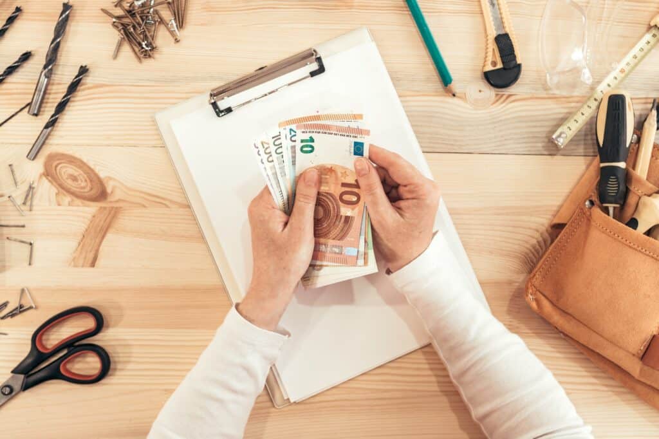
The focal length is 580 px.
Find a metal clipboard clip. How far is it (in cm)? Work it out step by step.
Location: (266, 78)
Endpoints: (210, 103), (320, 56)
Size in the image = √((320 - 210)² + (103 - 56)²) = 120 px
Physical size ≈ 11.7 cm
Depth = focal length × physical size / size in the image = 580 × 11.7 / 120 = 56.5 cm
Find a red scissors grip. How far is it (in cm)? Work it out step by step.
Location: (64, 344)
Endpoints: (11, 371), (98, 309)
Size in the image = √((98 - 11)² + (371 - 309)²) = 107 px
Physical size ≈ 10.3 cm
Depth = focal length × physical size / size in the image = 580 × 10.3 / 107 = 55.8 cm
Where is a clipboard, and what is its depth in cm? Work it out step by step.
Location: (235, 181)
Endpoints: (264, 67), (348, 378)
Size in the image = √((348 - 264)² + (378 - 67)²) = 322 px
Physical size ≈ 32.5 cm
Depth = focal length × physical size / size in the image = 580 × 32.5 / 322 = 58.5 cm
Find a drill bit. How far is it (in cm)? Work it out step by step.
Location: (56, 112)
Endpoints: (29, 159), (85, 65)
Size in the image = √((85 - 29)² + (159 - 65)²) = 109 px
Physical size ≈ 10.9 cm
Depth = focal length × physical size / size in the image = 580 × 10.9 / 109 = 58.0 cm
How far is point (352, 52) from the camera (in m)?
0.59
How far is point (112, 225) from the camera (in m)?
0.59
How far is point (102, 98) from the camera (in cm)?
58.9
